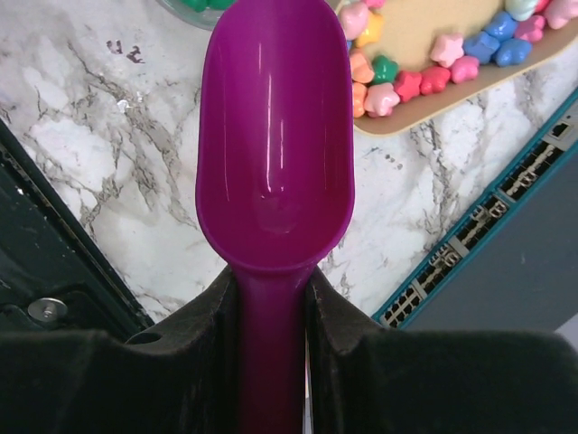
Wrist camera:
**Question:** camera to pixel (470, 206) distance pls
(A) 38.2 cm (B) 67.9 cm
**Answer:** (A) 38.2 cm

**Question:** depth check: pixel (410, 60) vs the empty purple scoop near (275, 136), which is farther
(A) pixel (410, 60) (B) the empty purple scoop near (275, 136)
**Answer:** (A) pixel (410, 60)

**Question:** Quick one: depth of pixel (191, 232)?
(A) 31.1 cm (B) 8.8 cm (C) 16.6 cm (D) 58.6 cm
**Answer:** (A) 31.1 cm

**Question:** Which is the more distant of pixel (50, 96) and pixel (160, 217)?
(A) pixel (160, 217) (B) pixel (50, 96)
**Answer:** (A) pixel (160, 217)

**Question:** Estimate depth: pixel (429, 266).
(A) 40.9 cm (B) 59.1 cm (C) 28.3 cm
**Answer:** (A) 40.9 cm

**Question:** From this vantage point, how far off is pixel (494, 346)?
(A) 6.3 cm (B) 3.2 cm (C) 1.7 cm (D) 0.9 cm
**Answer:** (B) 3.2 cm

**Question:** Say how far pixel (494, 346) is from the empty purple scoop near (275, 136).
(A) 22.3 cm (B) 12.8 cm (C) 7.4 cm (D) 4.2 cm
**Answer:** (B) 12.8 cm

